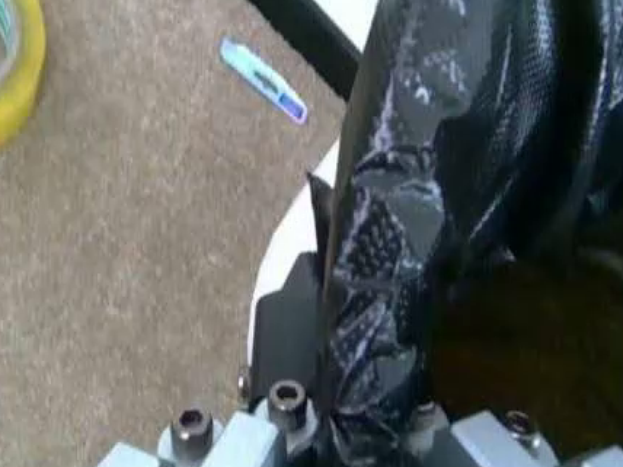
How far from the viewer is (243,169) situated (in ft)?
1.56

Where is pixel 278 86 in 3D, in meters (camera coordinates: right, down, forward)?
(-0.036, -0.118, 0.518)

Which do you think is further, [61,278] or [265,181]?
[265,181]

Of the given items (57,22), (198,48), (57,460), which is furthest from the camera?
(198,48)

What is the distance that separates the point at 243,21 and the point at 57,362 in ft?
1.04

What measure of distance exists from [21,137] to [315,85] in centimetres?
30.6

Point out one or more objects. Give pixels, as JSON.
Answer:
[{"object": "garbage bag", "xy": [379, 296]}]

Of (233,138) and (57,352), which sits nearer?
(57,352)

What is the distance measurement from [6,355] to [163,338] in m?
0.12

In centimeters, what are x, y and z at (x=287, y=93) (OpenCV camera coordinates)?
(-2.7, -11.3, 52.3)

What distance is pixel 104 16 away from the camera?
41.8 centimetres

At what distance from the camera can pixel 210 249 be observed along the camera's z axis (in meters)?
0.44

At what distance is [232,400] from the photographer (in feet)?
1.38

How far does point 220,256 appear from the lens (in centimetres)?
44.4

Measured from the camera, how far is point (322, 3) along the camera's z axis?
0.50 metres

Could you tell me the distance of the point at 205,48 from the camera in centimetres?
47.5

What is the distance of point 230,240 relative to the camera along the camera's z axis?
0.45m

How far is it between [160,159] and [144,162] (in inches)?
0.61
